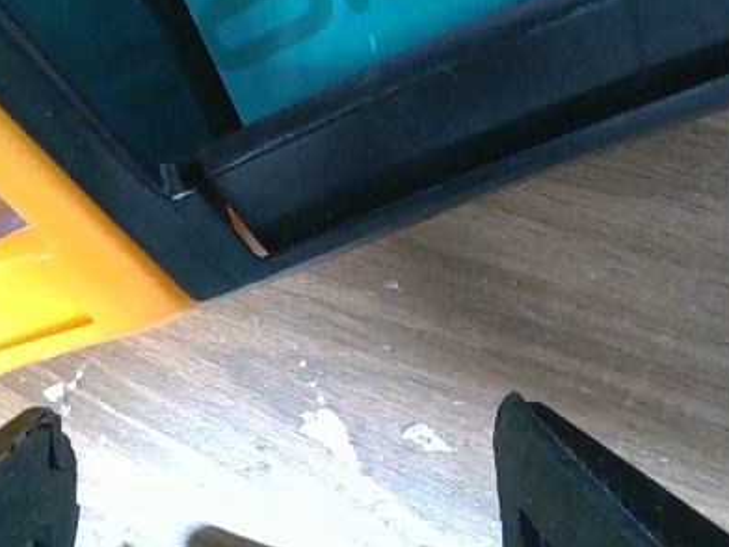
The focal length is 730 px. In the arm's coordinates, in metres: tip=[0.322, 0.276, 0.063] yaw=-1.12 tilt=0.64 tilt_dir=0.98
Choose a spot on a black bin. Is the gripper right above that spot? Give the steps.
Black bin: at (521, 101)
Spot straight below the gripper: (376, 383)
Gap right in the picture: about 0.031 m
Gap up in the picture: about 0.046 m
Picture right, in the arm's axes = (cos(yaw), sin(yaw)) = (cos(-1.12), sin(-1.12)) = (0.436, -0.900)
Picture up, in the arm's axes = (-sin(yaw), cos(yaw)) = (0.900, 0.436)
Move = gap right * picture right + gap up * picture up = 0.031 * (0.436, -0.900) + 0.046 * (0.900, 0.436) = (0.055, -0.008) m
Target = tip + move = (0.322, 0.276) + (0.055, -0.008) = (0.377, 0.268) m
Length of the move = sqrt(0.055^2 + (-0.008)^2) = 0.056 m
Lined up (within 0.02 m)? 0.056 >= 0.02, so no
